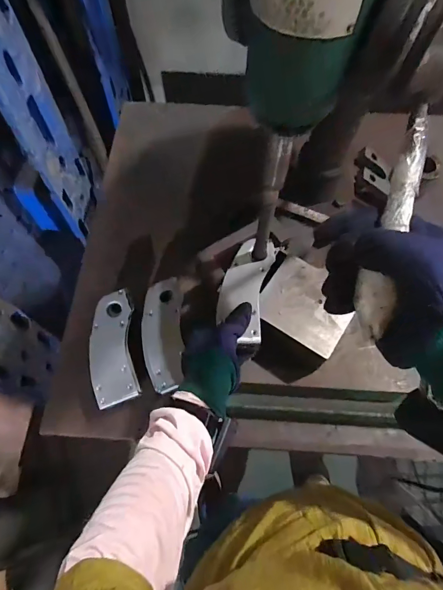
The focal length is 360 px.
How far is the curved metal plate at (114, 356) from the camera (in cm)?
56.6
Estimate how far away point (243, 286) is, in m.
0.518
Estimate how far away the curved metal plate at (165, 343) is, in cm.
57.8
